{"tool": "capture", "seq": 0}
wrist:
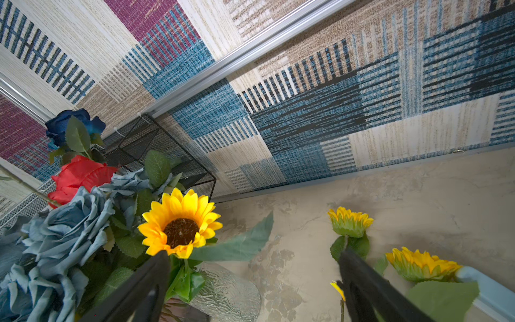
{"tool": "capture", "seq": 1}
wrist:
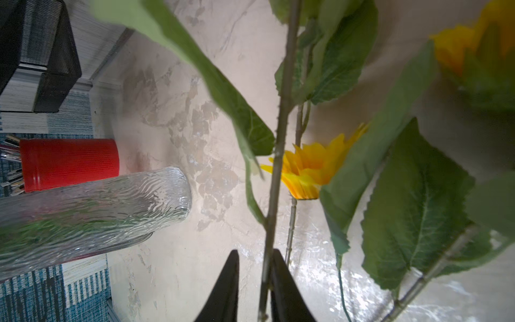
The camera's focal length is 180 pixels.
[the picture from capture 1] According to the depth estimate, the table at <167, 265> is 341 millimetres from the camera.
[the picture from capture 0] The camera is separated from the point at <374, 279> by 72 millimetres.
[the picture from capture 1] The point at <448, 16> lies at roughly 101 millimetres from the camera.
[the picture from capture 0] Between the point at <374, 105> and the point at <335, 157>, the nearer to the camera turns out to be the point at <374, 105>.
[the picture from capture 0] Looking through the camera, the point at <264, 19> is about 339 millimetres away.
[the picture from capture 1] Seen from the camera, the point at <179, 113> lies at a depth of 275 millimetres.
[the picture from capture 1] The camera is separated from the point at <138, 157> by 386 millimetres.
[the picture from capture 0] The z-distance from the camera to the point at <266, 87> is 424 millimetres.
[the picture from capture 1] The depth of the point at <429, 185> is 95 millimetres.
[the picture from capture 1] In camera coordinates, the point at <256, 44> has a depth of 181 millimetres.
